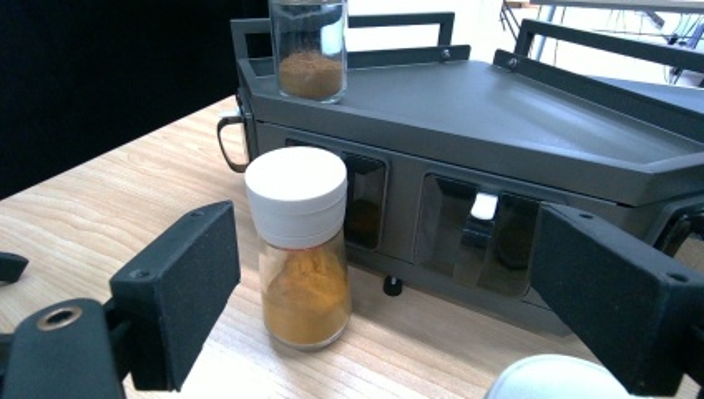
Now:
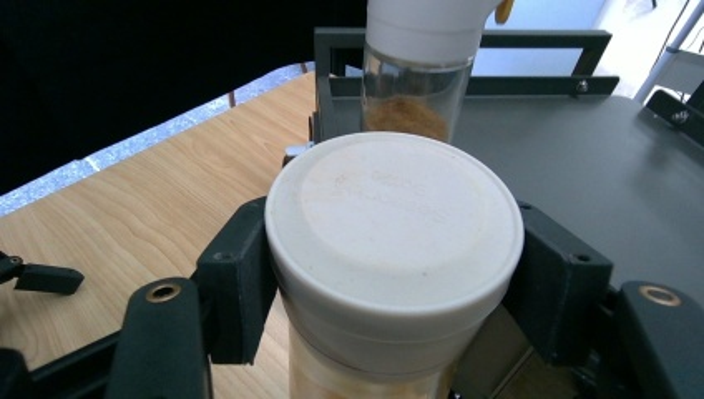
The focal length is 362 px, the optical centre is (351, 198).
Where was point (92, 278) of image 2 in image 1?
[35, 267]
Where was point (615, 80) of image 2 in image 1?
[467, 47]
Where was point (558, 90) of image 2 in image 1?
[430, 58]
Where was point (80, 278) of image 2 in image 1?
[22, 263]
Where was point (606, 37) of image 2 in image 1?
[451, 14]
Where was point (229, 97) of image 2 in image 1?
hidden
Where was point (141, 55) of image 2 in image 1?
[56, 116]
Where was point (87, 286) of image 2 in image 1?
[31, 274]
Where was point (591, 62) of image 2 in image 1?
[447, 33]
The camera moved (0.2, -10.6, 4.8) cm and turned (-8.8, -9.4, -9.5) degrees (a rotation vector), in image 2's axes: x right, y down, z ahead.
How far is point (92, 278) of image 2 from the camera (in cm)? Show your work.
Match in image 1: (35, 267)
Lens distortion: small
Without the rotation = (35, 267) rotated by (8.8, 9.4, 9.5) degrees = (127, 164)
Parallax in y = 164 - 278 = -114 px
Pixels from centre = 164 - 198 = -34 px
Depth = (focal length * move down - pixels from centre * move ahead) / parallax = (362 * (-10.6) - (-34) * 4.8) / (-114) = (-3837.2 - (-163.2)) / (-114) = -3674 / (-114) = 32.2 cm
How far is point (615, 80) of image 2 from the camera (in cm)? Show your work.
Match in image 1: (467, 47)
Lens distortion: small
Without the rotation = (467, 47) rotated by (8.8, 9.4, 9.5) degrees = (583, -8)
Parallax in y = -8 - 80 = -88 px
Pixels from centre = -8 - 198 = -206 px
Depth = (focal length * move down - pixels from centre * move ahead) / parallax = (362 * (-10.6) - (-206) * 4.8) / (-88) = (-3837.2 - (-988.8)) / (-88) = -2848.4 / (-88) = 32.4 cm
